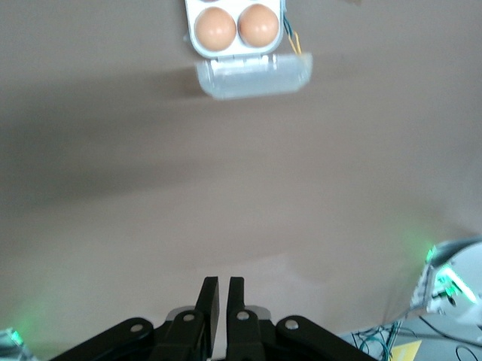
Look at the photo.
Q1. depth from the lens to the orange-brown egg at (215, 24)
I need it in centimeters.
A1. 28.4 centimetres

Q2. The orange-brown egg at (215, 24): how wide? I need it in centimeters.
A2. 4.0 centimetres

